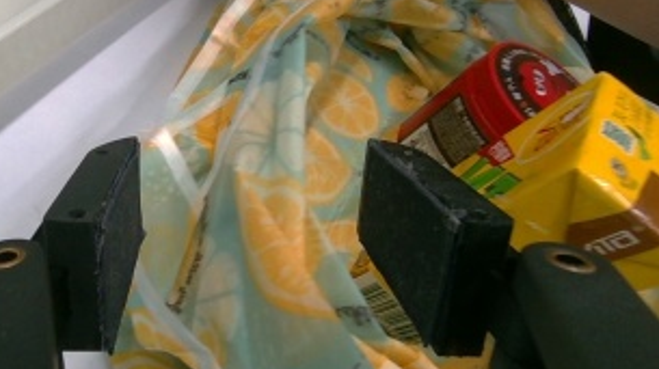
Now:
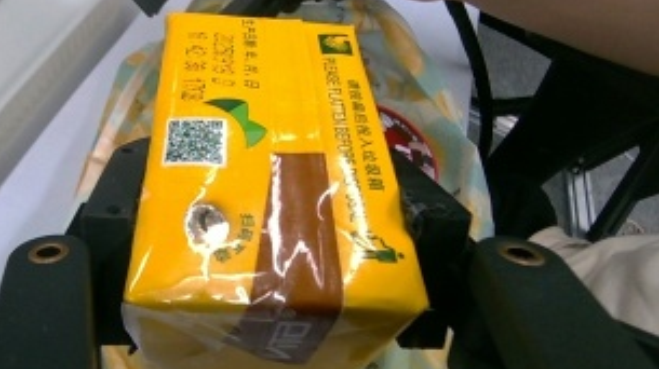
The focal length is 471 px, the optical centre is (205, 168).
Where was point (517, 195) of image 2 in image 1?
hidden
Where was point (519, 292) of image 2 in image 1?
on the gripper
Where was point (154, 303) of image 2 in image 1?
moved
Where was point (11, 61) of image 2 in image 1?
out of view
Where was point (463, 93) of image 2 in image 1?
hidden
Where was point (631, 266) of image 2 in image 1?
out of view
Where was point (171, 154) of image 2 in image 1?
moved
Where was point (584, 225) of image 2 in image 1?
hidden
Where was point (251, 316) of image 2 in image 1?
moved
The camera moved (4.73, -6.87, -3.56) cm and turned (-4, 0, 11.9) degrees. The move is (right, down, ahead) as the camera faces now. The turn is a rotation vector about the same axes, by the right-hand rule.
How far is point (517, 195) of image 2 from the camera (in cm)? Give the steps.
Same point in image 1: hidden, so can't triangulate
Depth by eye ~ 40.2 cm
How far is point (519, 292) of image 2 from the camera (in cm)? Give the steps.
Same point in image 1: it moves with the camera, so can't triangulate
Depth by eye ~ 6.2 cm
